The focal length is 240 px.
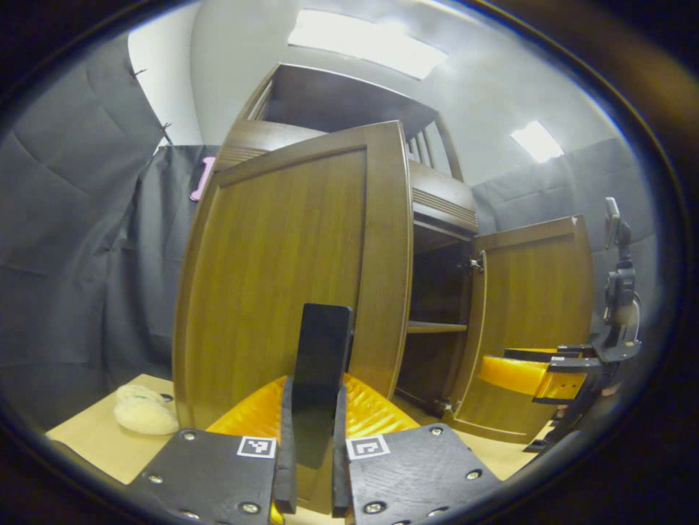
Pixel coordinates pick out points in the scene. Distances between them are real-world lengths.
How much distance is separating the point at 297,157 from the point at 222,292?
0.204ft

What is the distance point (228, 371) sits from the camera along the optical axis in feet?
0.214

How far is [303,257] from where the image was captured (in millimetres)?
72

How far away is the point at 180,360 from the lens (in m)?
0.064

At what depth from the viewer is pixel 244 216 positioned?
0.249 ft

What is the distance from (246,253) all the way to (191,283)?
0.081ft

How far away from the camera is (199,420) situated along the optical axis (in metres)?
0.058

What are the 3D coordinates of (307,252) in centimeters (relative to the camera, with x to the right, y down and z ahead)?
(-1.3, -0.4, 7.3)

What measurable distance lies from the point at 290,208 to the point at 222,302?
1.72 inches

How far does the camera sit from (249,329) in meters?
0.069

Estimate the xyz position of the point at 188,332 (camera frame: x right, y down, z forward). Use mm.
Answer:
(-57, 29, 66)

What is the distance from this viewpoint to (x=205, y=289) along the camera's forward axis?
0.070m

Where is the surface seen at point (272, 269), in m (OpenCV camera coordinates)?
(-0.025, 0.003, 0.073)

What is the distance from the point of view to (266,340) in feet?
0.224

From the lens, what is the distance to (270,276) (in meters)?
0.072
